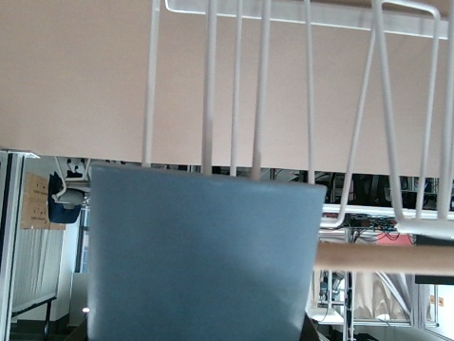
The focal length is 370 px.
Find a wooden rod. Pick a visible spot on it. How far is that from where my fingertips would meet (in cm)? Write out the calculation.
Where the fingertips would meet: at (199, 332), depth: about 16.4 cm
Wooden rod: at (418, 259), depth: about 17.1 cm
Forward = object depth - fingertip depth = 17.1 - 16.4 = 0.7 cm
Right of the fingertips: about 10.2 cm
Down from the fingertips: about -3.1 cm
Distance = sqrt(forward^2 + right^2 + down^2) = sqrt(0.7^2 + 10.2^2 + (-3.1)^2) = 10.7 cm
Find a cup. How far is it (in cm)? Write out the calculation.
Position in the image: (201, 289)
Opposite edges: (88, 289), (305, 308)
Size in pixels = sqrt((305 - 88)^2 + (308 - 289)^2) = 218 px
Physical size: about 6.7 cm
Distance = focal length * physical size / size in pixels = 370 * 6.7 / 218 = 11.4 cm
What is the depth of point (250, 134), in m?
0.591
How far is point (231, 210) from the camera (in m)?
0.100
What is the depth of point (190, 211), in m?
0.098
